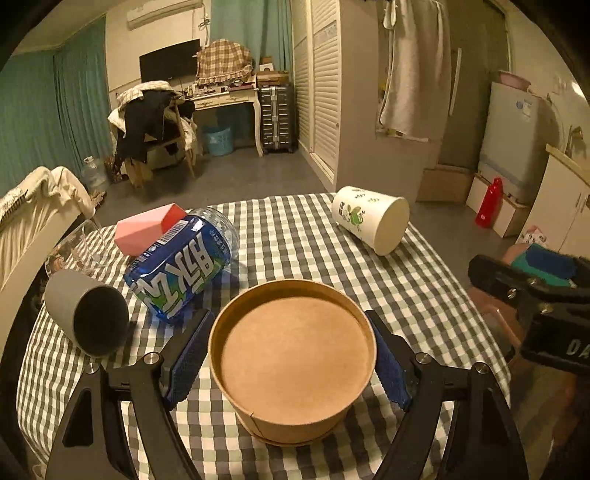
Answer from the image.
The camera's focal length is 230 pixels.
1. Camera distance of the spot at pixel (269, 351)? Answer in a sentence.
From the lens, the spot at pixel (269, 351) is about 92 millimetres away.
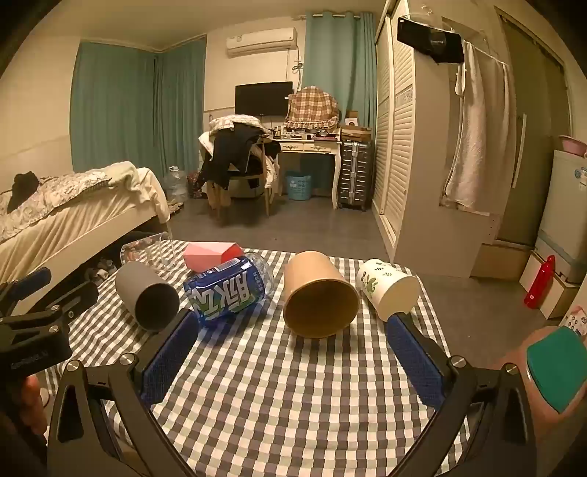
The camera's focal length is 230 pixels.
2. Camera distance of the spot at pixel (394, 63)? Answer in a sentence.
From the lens, the spot at pixel (394, 63) is about 1279 millimetres away.
